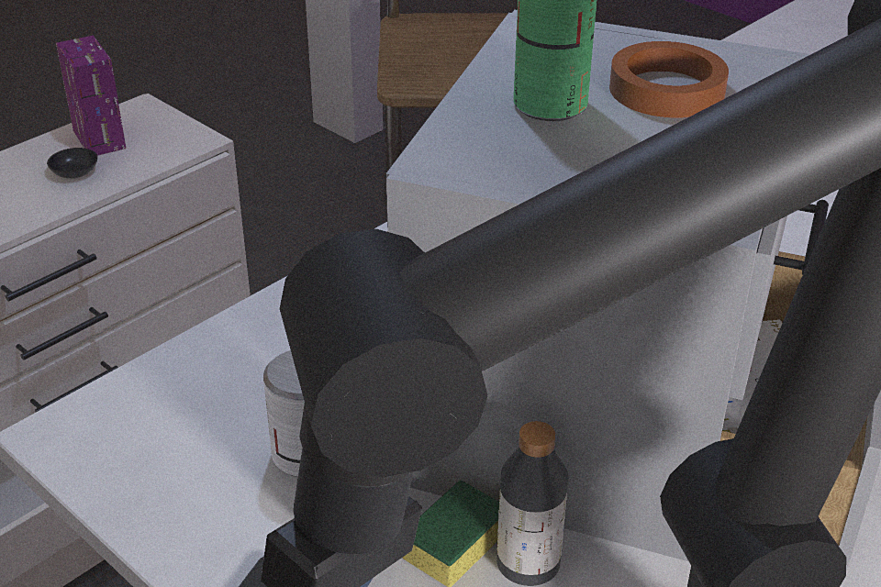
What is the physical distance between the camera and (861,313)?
73.5 cm

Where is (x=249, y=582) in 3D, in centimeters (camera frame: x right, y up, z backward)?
(-17.0, -25.7, -108.6)

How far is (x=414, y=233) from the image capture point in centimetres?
101.1

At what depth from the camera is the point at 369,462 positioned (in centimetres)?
66.2

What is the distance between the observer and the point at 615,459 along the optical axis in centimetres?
107.8

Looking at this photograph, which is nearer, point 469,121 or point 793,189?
point 793,189

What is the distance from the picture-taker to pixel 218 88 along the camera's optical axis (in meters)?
3.560

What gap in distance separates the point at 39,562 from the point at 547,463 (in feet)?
4.017

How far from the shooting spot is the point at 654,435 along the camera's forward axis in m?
1.046

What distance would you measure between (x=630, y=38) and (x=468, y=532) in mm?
502

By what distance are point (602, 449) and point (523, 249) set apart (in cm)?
46.7

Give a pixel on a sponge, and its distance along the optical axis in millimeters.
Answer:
(454,533), 1098 millimeters

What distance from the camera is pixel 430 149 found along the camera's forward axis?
1028mm

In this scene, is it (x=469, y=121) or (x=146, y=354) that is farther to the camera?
(x=146, y=354)

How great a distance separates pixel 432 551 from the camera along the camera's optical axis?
108.1 cm

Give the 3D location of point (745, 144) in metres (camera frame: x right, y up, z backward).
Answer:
(0.160, 0.078, -0.644)

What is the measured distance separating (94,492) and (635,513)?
51.7 centimetres

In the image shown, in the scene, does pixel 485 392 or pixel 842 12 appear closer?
pixel 485 392
